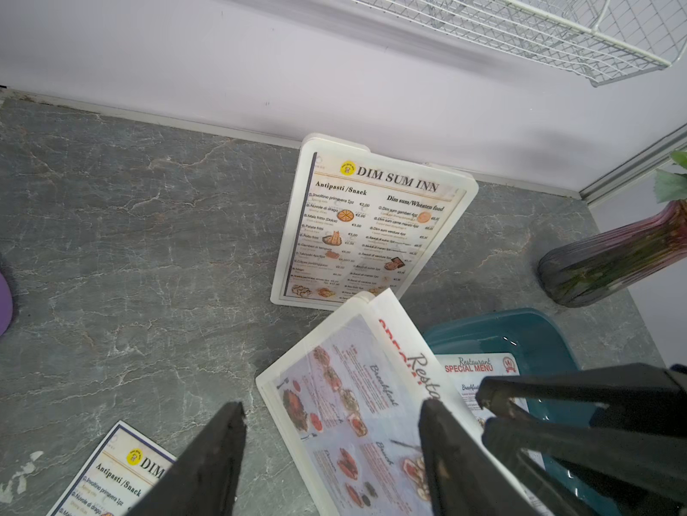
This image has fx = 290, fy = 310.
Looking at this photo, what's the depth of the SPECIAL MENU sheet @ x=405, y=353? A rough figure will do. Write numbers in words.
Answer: one hundred seventy-five millimetres
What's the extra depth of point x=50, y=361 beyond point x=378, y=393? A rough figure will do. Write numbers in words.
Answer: eighty-seven millimetres
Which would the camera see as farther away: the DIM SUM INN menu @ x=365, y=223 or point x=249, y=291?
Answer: point x=249, y=291
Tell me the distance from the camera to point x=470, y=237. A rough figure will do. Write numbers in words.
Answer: five hundred fifty-four millimetres
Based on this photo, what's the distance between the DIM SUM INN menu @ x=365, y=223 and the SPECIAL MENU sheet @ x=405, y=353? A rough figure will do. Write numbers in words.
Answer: one hundred fifty millimetres
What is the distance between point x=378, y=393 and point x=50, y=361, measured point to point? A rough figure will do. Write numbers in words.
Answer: three hundred thirty-six millimetres
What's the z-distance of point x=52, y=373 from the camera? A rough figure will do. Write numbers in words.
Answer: two hundred seventy-seven millimetres
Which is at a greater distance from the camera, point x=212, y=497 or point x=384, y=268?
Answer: point x=384, y=268
